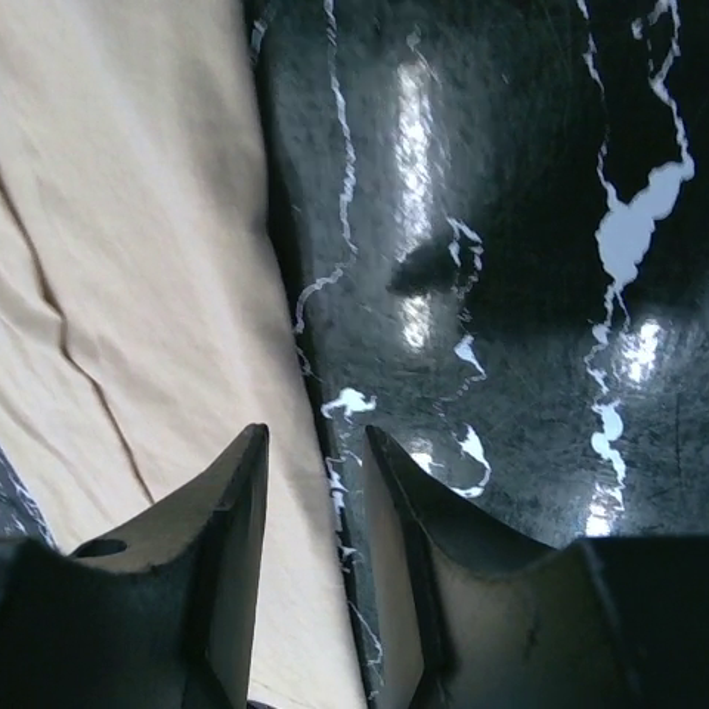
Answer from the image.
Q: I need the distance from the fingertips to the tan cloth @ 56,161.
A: 13.3 cm
